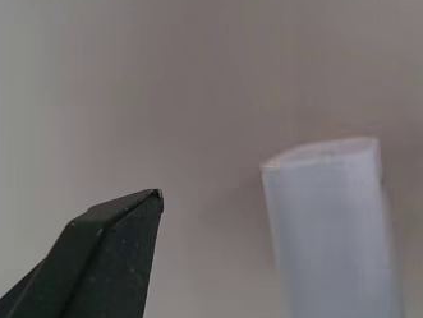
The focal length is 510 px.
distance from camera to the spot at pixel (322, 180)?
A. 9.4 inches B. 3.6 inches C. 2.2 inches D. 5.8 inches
B
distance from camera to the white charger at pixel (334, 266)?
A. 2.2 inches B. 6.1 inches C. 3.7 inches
C
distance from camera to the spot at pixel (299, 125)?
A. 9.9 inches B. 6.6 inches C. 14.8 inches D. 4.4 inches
D
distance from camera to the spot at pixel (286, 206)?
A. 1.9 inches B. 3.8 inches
B
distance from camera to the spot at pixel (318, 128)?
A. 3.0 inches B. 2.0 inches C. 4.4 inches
C
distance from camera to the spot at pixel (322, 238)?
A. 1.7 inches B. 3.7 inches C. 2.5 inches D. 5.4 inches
B
